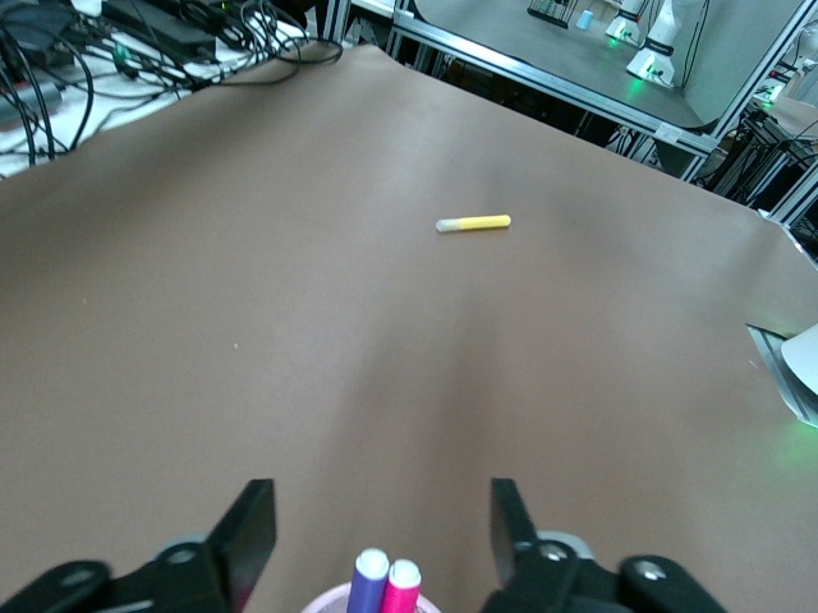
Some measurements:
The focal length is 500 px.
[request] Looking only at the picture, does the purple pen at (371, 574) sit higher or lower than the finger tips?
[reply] lower
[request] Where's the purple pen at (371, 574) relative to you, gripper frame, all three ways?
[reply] 8 millimeters left, 58 millimeters down, 48 millimeters forward
